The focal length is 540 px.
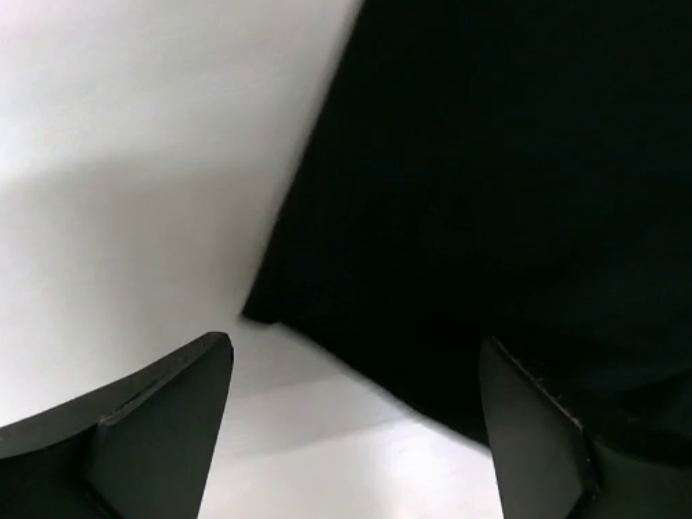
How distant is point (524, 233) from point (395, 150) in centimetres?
4.4

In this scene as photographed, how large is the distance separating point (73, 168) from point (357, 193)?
0.214ft

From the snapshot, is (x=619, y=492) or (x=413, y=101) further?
(x=413, y=101)

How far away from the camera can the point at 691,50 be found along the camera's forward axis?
11.7 cm

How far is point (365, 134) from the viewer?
126 mm

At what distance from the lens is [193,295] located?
15.1 centimetres

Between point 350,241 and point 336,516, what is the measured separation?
147mm

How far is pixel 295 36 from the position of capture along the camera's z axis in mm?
114

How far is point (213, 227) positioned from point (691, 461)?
4.44 inches

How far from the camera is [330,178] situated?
0.132m

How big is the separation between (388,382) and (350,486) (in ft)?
0.223

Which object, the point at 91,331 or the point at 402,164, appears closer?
the point at 402,164

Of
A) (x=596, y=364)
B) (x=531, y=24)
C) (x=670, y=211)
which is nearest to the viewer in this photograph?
(x=531, y=24)

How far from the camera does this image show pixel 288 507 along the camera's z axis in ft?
0.727

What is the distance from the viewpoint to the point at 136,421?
9.3 cm

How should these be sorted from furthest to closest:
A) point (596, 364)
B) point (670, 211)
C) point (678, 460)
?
point (596, 364)
point (670, 211)
point (678, 460)

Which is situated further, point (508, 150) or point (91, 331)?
point (91, 331)

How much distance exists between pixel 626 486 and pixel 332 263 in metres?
0.098

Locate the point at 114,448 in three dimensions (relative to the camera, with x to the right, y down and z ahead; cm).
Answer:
(-3.7, 3.0, 8.6)

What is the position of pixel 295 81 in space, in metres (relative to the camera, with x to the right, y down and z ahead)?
(-0.011, -0.038, 0.120)

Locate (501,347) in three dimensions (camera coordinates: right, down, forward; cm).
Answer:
(3.7, 2.1, 12.7)

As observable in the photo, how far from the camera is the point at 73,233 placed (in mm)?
135

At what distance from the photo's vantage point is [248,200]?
13.5cm
